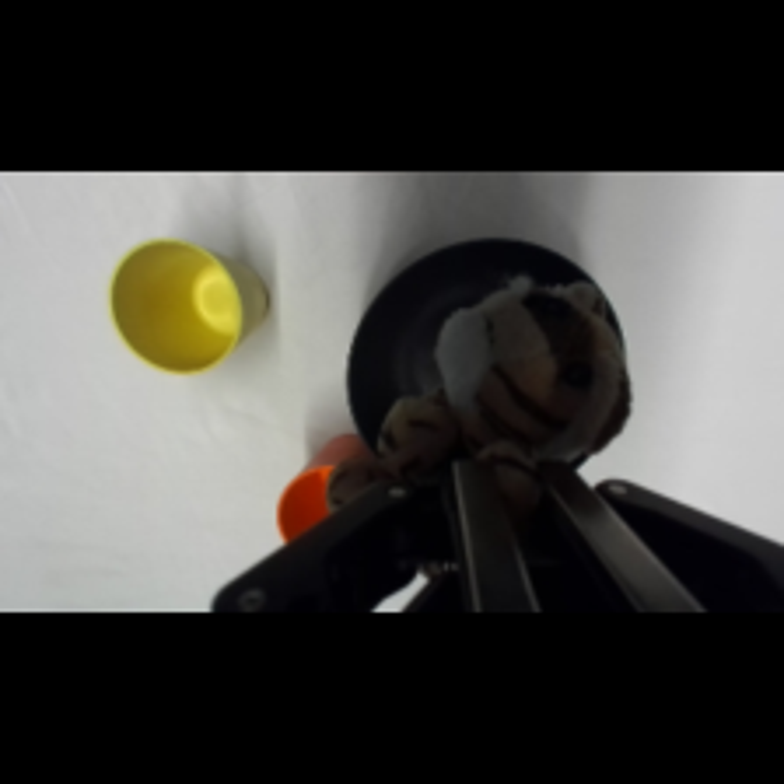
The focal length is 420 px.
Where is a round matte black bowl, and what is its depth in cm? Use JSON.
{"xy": [393, 351], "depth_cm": 31.5}
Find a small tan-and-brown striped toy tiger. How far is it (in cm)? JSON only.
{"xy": [530, 372], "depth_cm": 11.8}
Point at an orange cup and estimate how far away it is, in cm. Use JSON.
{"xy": [302, 505], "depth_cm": 30.9}
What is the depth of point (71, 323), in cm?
33.2
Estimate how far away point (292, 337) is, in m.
0.33
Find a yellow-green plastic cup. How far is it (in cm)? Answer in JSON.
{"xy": [176, 306], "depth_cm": 30.4}
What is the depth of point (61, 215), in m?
0.31
